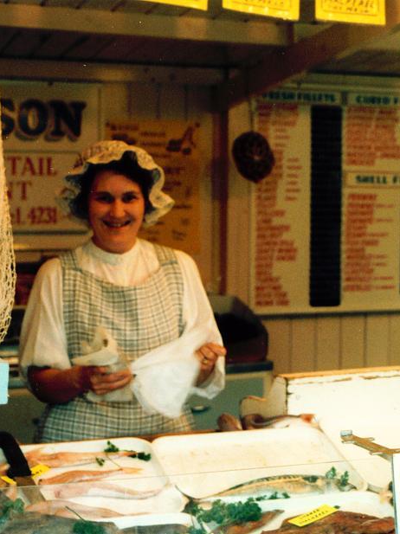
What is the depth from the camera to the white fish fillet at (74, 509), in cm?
174.2
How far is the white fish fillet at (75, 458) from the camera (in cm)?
241.2
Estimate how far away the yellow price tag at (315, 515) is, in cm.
189.3
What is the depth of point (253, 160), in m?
5.129
